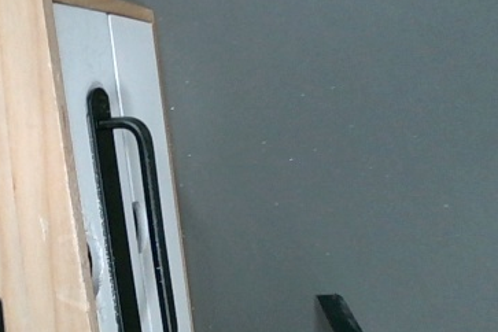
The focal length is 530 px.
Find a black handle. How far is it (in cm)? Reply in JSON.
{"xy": [103, 124], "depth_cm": 34.1}
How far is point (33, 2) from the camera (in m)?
0.291
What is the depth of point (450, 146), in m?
0.451
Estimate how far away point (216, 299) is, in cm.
51.7
